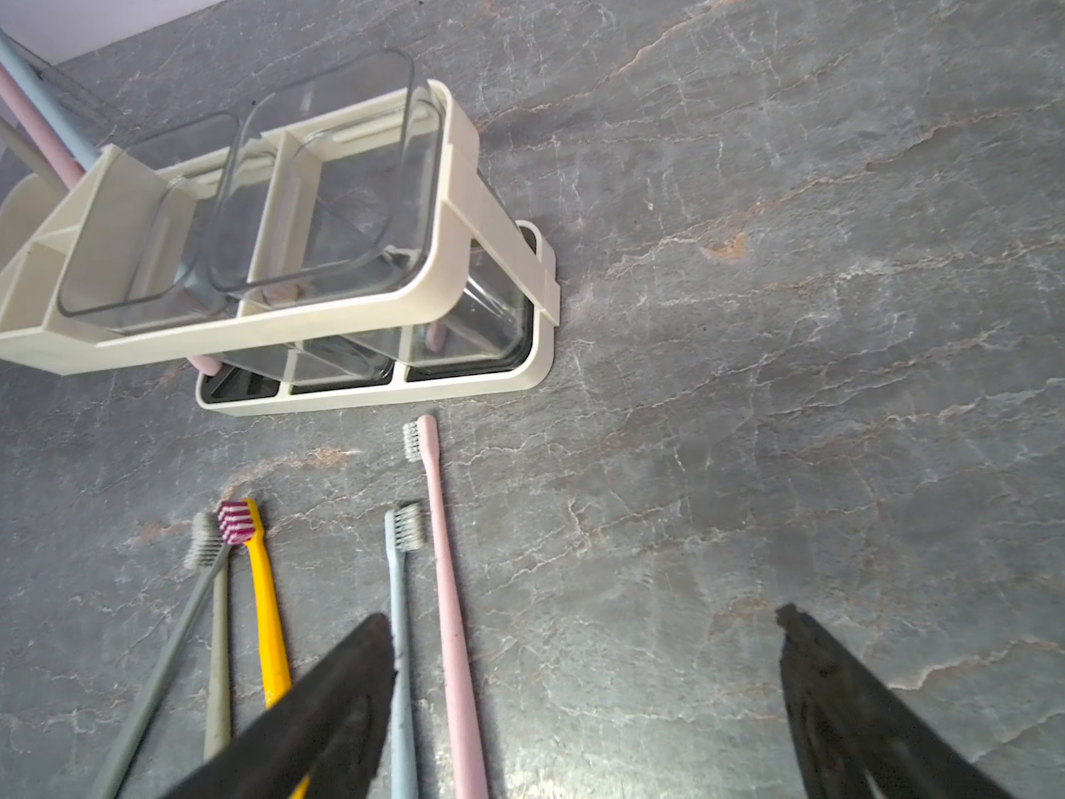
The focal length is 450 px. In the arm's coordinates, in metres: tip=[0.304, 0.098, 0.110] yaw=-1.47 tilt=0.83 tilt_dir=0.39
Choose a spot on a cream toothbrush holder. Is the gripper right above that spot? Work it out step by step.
Cream toothbrush holder: at (328, 323)
Going straight down, the gripper lands at: (658, 597)
Gap right in the image ≈ -0.097 m
Gap up in the image ≈ 0.087 m
Image right, in the arm's axes = (cos(yaw), sin(yaw)) = (cos(-1.47), sin(-1.47)) = (0.101, -0.995)
Image up, in the arm's axes = (-sin(yaw), cos(yaw)) = (0.995, 0.101)
Move = gap right × image right + gap up × image up = -0.097 × (0.101, -0.995) + 0.087 × (0.995, 0.101) = (0.077, 0.105) m
Goal = tip + move = (0.304, 0.098) + (0.077, 0.105) = (0.381, 0.203) m
Distance to move = √(0.077² + 0.105²) = 0.130 m
Lined up (within 0.02 m)? 0.130 ≥ 0.02, so no
